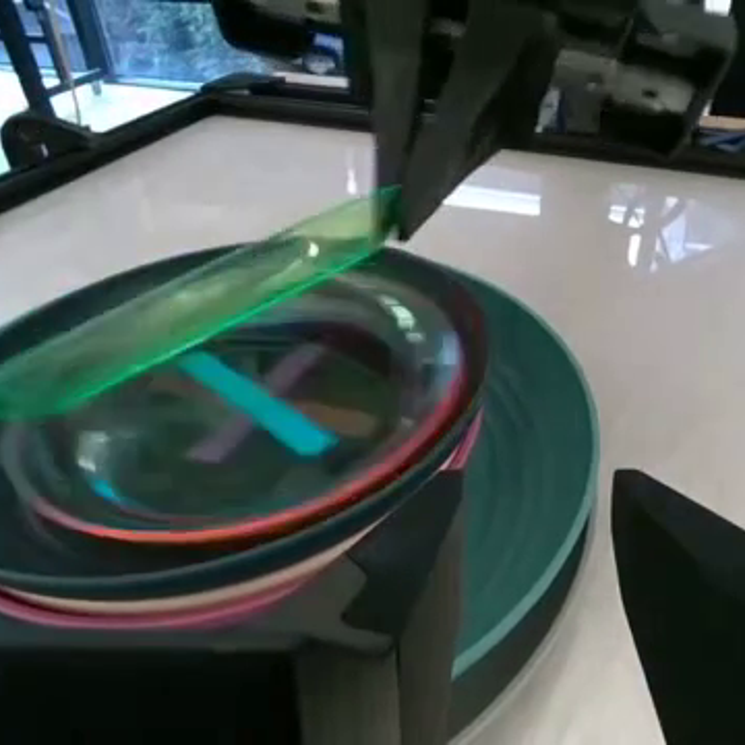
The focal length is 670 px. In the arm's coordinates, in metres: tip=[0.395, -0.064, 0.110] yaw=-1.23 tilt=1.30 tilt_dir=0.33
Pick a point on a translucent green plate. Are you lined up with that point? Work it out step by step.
Translucent green plate: at (179, 311)
Where the gripper would land if lowered vertically: below the image
Offset right in the image ≈ -0.088 m
Offset up in the image ≈ 0.077 m
Image right, in the arm's axes = (cos(yaw), sin(yaw)) = (cos(-1.23), sin(-1.23)) = (0.334, -0.942)
Image up, in the arm's axes = (-sin(yaw), cos(yaw)) = (0.942, 0.334)
Move = offset right × image right + offset up × image up = -0.088 × (0.334, -0.942) + 0.077 × (0.942, 0.334) = (0.043, 0.109) m
Goal = tip + move = (0.395, -0.064) + (0.043, 0.109) = (0.438, 0.045) m
Distance to move = √(0.043² + 0.109²) = 0.117 m
Lined up (within 0.02 m)? 0.117 ≥ 0.02, so no
